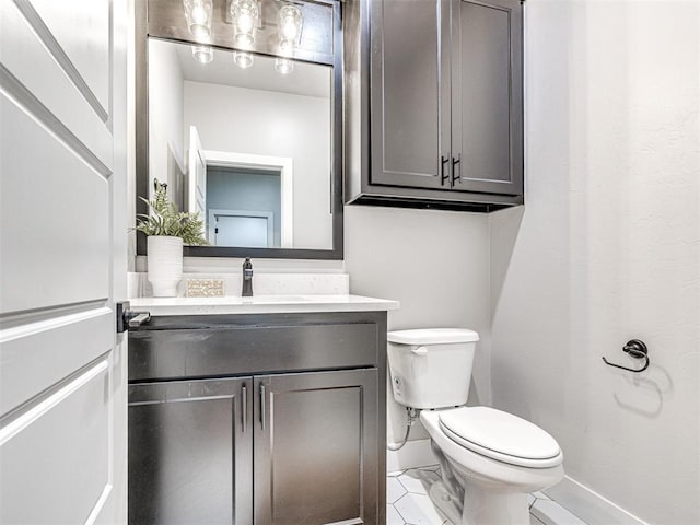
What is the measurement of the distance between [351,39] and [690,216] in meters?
1.48

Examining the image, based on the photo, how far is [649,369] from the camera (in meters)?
1.30

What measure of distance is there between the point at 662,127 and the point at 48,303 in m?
1.72

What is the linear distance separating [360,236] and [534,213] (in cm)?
83

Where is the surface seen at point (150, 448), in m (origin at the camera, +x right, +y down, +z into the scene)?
(-0.58, 0.54, 1.10)

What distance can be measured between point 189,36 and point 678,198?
1981 mm

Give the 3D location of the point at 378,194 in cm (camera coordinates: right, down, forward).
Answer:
(13, -30, 165)

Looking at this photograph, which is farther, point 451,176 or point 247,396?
point 451,176

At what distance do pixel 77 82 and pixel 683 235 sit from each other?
1626 millimetres

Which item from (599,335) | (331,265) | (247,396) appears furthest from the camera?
(331,265)

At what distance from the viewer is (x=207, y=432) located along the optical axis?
1144 mm

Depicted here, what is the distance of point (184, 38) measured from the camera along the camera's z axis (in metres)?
1.67

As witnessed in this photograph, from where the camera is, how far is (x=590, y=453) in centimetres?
151

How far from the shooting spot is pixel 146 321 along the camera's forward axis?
2.74 ft

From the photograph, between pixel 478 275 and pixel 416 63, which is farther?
pixel 478 275

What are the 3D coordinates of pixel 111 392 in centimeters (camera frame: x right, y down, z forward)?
(-48, 26, 77)

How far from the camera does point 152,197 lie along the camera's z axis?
5.32 ft

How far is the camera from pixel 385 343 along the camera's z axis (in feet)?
4.36

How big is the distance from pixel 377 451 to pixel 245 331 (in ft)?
2.01

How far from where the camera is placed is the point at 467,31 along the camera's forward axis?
1717 mm

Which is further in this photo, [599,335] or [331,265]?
[331,265]

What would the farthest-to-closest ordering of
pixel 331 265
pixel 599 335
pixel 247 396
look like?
pixel 331 265
pixel 599 335
pixel 247 396

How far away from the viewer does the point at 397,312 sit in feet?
6.33
